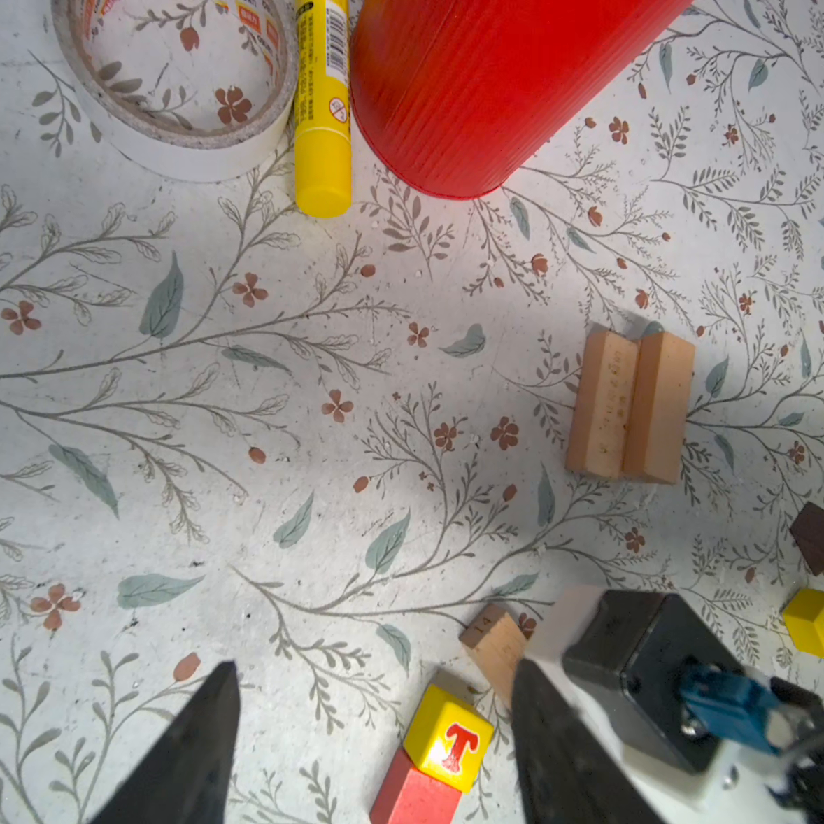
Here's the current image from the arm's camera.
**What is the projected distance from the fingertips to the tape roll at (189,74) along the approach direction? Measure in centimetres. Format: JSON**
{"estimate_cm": 19}

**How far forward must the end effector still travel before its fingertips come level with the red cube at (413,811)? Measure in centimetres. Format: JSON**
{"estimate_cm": 5}

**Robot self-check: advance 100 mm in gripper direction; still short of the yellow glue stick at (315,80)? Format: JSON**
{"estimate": true}

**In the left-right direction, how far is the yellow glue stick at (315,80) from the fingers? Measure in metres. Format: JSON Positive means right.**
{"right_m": -0.02}

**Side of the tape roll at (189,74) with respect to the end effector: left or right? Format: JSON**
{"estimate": "left"}

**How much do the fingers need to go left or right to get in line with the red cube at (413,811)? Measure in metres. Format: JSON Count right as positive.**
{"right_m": 0.02}

